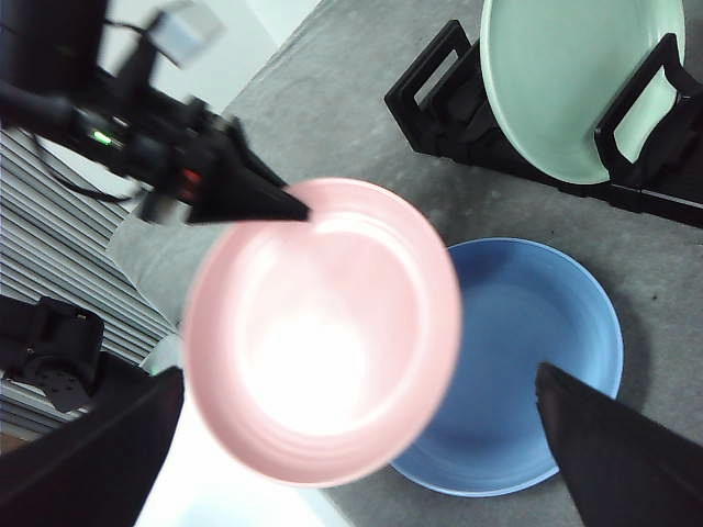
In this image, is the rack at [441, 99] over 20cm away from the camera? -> yes
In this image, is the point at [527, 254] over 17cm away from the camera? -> yes
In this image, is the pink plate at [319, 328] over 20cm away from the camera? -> yes
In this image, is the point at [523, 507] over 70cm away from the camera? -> no
